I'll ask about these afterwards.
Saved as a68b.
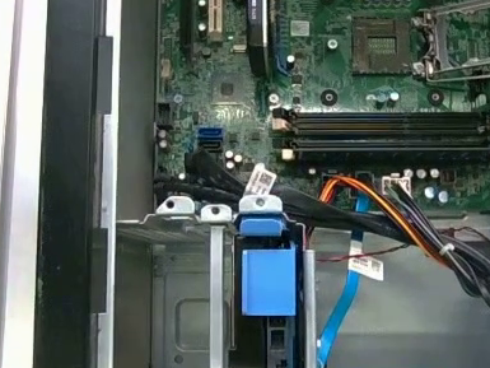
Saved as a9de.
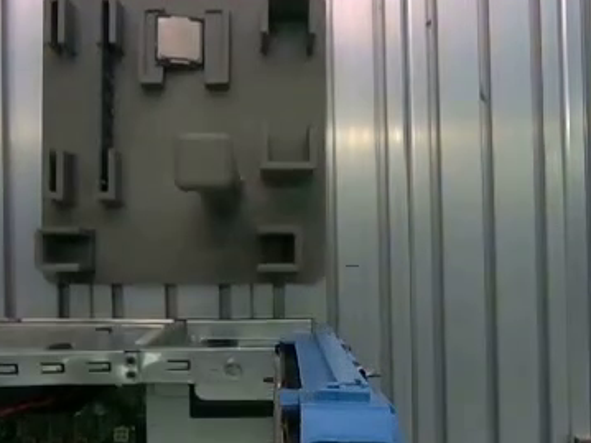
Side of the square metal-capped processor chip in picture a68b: right.
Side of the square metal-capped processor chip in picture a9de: left.
